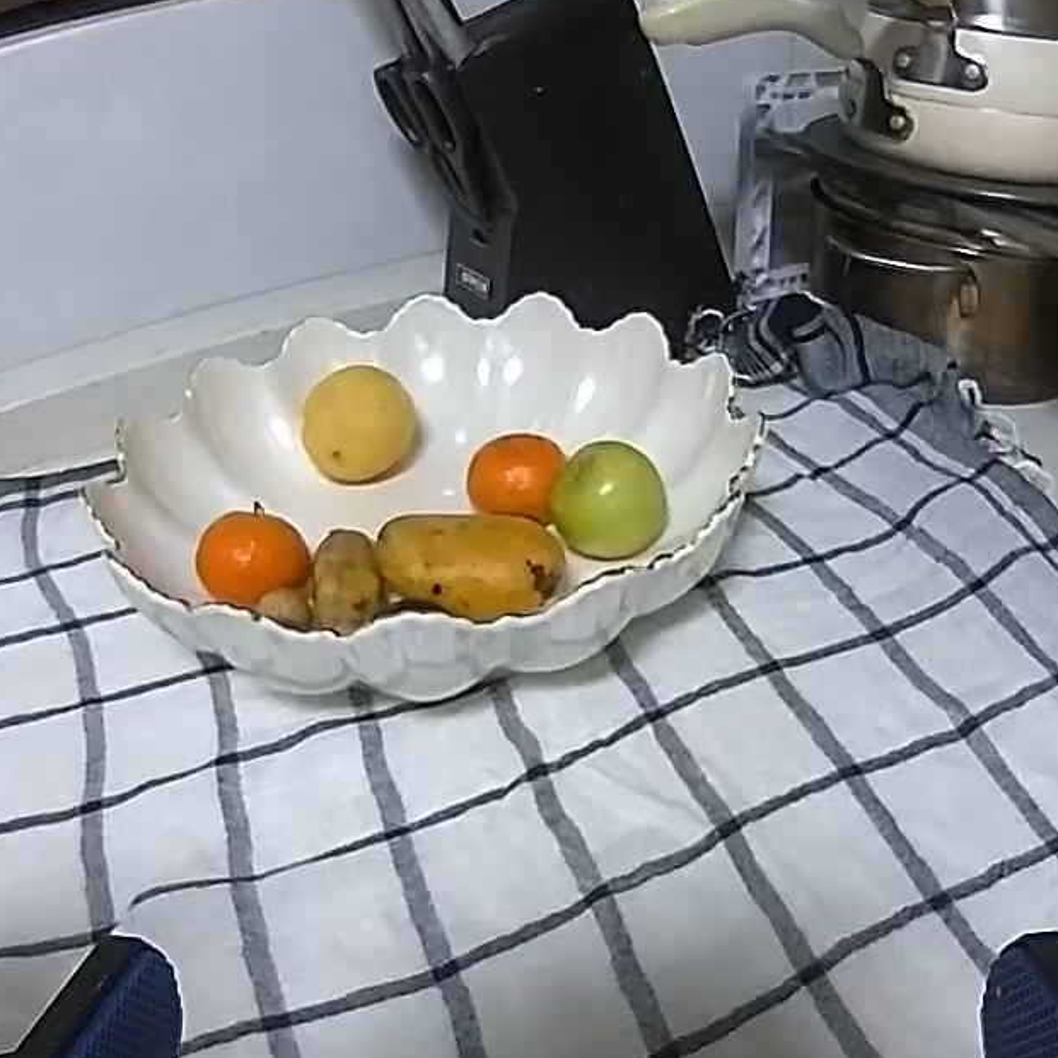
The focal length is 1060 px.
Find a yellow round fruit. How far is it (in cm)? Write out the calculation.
Pixel: (355, 422)
Endpoints: (299, 424), (418, 424)
Span in pixels = 418 - 299 = 119 px
Physical span ≈ 5.8 cm
Distance = focal length * physical span / span in pixels = 1060 * 5.8 / 119 = 51.7 cm
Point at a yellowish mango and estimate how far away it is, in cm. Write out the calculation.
Pixel: (473, 565)
Endpoints: (377, 572), (566, 562)
Span in pixels = sqrt((566 - 377)^2 + (572 - 562)^2) = 189 px
Physical span ≈ 7.4 cm
Distance = focal length * physical span / span in pixels = 1060 * 7.4 / 189 = 41.5 cm
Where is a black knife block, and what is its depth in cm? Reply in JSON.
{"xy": [581, 156], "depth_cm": 51.0}
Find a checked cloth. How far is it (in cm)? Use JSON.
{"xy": [565, 924], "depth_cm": 31.9}
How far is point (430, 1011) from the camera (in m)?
0.295
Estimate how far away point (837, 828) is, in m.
0.346
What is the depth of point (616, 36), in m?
0.481
